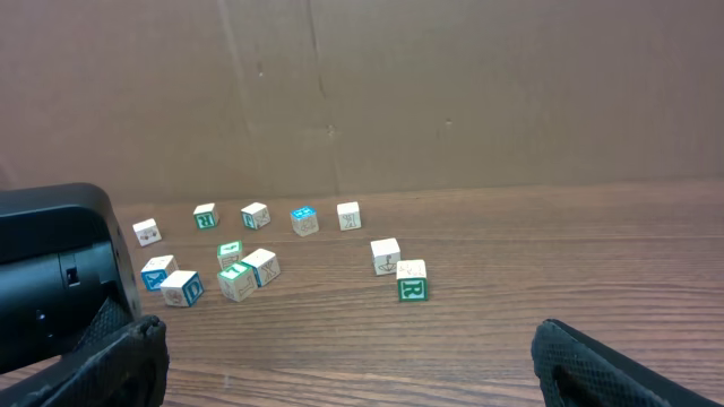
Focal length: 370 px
If a robot used the teal-lettered cube at (411,267)'s position as its estimate of where the blue-marked cube at (160,266) is, which way would that estimate be off in the image, right or left?
a) right
b) left
Answer:
a)
Suppose a robot must pull the blue-marked cube at (160,266), not push it, so it lines up with the image centre. Which side of the blue-marked cube at (160,266) should the gripper hold, left or right?
a) right
b) left
Answer:
a)
To push the teal-lettered cube at (411,267) away from the gripper, which side of it should your hand go on, right or left, as seen from the camera?
a) right
b) left
Answer:
b)
